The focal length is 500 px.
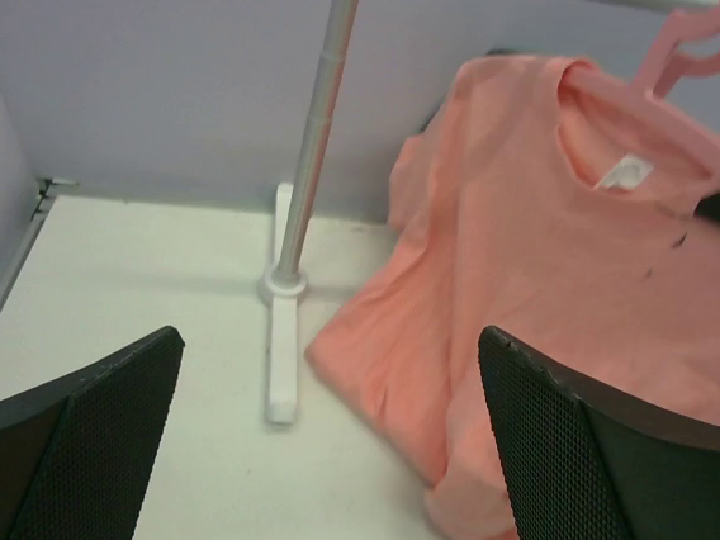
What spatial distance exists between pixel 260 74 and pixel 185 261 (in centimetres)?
25.5

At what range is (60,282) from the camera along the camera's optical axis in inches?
22.70

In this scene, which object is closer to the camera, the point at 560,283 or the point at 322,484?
the point at 560,283

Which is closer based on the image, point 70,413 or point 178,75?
point 70,413

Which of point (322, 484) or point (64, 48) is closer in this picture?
point (322, 484)

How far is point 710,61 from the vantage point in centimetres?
42.2

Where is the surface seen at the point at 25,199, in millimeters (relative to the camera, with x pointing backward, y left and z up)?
(-661, 456, 96)

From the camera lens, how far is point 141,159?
684 millimetres

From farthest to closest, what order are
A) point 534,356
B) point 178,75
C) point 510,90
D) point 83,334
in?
point 178,75 > point 83,334 > point 510,90 > point 534,356

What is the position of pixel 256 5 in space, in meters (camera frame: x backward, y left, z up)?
(-0.560, 0.117, 0.300)

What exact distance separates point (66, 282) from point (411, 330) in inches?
16.24

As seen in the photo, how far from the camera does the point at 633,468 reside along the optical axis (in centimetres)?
6.9

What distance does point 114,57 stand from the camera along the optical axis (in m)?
0.586

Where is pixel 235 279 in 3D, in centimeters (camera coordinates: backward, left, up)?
(-63.2, 16.1, -1.2)

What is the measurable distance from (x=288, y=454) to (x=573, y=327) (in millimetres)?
298

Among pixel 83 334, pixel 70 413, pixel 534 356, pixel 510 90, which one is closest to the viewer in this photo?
pixel 70 413

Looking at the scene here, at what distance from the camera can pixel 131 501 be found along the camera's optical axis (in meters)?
0.114

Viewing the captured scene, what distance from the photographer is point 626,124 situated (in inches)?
14.95

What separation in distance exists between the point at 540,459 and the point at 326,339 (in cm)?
47.4

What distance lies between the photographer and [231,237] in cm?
68.0

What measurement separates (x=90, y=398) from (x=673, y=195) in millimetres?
366

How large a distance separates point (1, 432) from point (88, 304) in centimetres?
55.5

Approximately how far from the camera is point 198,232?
2.210 feet
